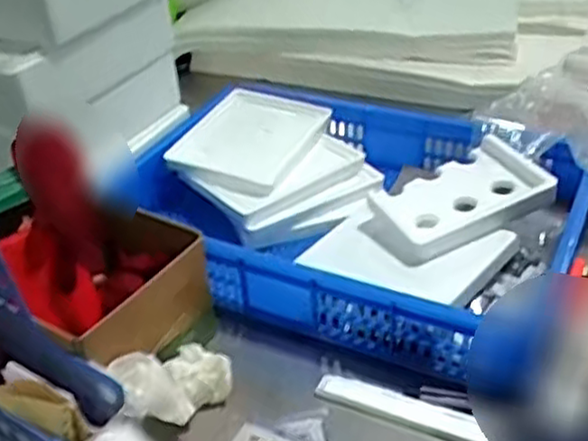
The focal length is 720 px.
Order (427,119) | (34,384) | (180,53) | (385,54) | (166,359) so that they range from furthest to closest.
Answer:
(180,53), (385,54), (427,119), (166,359), (34,384)

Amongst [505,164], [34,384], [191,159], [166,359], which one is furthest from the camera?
[191,159]

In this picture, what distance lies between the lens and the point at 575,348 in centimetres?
74.5

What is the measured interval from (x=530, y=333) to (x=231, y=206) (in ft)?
1.259

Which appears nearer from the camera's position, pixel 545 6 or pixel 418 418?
pixel 418 418

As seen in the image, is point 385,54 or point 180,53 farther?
point 180,53

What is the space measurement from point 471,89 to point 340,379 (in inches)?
20.23

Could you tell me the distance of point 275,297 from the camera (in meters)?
0.806

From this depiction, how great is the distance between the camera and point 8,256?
70.8 cm

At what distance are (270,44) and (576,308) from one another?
58.8 centimetres

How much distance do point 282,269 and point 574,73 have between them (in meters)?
0.499

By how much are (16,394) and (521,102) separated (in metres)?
0.712

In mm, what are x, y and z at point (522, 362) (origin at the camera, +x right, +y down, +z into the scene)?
(227, 141, 721)

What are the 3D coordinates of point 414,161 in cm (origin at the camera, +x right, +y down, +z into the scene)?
(16.5, -8.1, 99.4)

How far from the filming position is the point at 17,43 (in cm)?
79.7

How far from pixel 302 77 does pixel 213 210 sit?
29.8 centimetres

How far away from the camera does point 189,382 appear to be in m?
0.729

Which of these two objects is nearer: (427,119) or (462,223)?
(462,223)

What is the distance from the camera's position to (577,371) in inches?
28.94

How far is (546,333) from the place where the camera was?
0.737m

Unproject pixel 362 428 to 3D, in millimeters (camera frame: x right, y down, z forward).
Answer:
(68, 207, 716)

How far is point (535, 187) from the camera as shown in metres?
0.812

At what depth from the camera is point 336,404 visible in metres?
0.740
